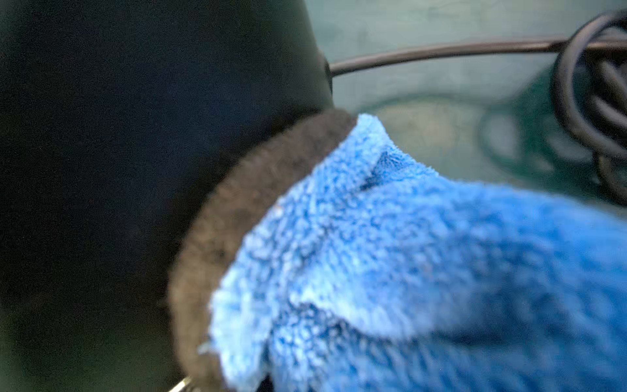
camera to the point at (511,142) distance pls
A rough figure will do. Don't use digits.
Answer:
twelve centimetres
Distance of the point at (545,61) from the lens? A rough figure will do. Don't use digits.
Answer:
thirteen centimetres
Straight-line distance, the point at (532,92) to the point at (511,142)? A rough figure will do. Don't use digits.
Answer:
three centimetres
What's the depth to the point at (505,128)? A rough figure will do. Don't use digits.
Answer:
thirteen centimetres
